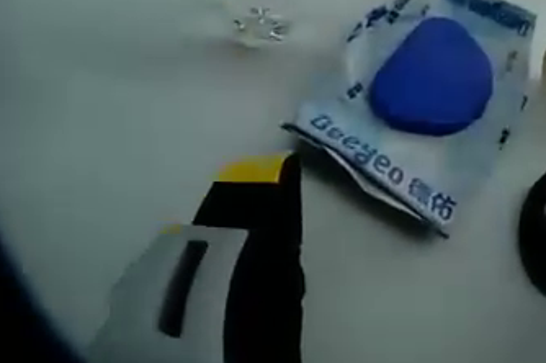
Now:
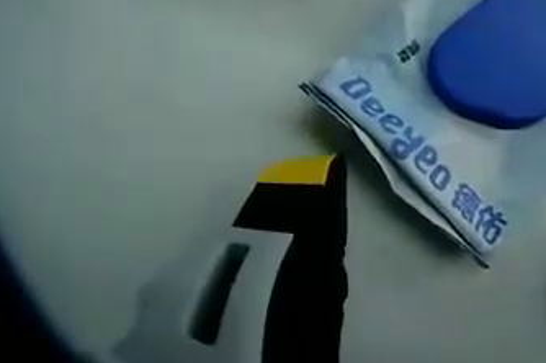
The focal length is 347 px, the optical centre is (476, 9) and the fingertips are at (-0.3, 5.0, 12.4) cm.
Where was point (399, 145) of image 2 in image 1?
[360, 156]
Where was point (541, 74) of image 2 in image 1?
[463, 87]
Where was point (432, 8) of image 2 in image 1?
[366, 54]
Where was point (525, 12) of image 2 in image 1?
[441, 42]
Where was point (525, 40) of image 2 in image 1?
[444, 64]
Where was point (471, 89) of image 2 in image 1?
[409, 109]
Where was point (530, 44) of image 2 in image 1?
[449, 67]
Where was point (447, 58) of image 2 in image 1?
[385, 89]
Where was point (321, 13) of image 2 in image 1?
[279, 74]
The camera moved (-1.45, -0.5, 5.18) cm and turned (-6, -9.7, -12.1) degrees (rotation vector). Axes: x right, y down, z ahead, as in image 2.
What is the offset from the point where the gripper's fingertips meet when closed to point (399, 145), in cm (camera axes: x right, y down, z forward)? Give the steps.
In image 1: (360, 156)
Lens distortion: too large to triangulate
Depth by eye ≈ 11.9 cm
Right of the camera ≈ -2.8 cm
Down from the camera ≈ 5.0 cm
Offset = (right, down, depth) - fingertips = (-2.8, 5.0, 11.9) - (-0.3, 5.0, 12.4) = (-2.5, 0.0, -0.5) cm
Between the fingers? maybe
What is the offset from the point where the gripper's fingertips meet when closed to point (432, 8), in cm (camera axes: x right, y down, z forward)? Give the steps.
In image 1: (366, 54)
Lens distortion: small
With the camera's turn undone = (366, 54) rotated by (6, 9.7, 12.1) degrees = (425, 0)
Disparity in y = 0 - 8 = -8 px, too small to triangulate
Depth by eye ≈ 18.4 cm
Right of the camera = (x - centre x) × depth / focal length = (432 - 476) × 18.4 / 347 = -2.3 cm
Down from the camera = (y - centre y) × depth / focal length = (8 - 9) × 18.4 / 347 = -0.1 cm
Offset = (right, down, depth) - fingertips = (-2.3, -0.1, 18.4) - (-0.3, 5.0, 12.4) = (-2.0, -5.1, 6.0) cm
Between the fingers? no
